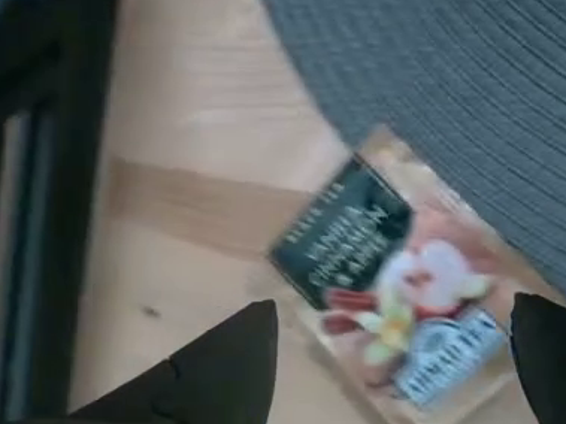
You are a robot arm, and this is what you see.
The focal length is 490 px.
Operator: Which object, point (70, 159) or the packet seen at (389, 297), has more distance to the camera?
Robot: Point (70, 159)
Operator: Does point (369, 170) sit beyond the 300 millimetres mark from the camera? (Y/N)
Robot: N
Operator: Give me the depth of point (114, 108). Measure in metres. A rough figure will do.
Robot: 0.20 metres
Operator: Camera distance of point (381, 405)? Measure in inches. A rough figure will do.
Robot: 6 inches
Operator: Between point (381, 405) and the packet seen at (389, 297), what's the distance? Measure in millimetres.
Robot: 34 millimetres
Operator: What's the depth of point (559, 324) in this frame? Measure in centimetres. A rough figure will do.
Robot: 8 centimetres
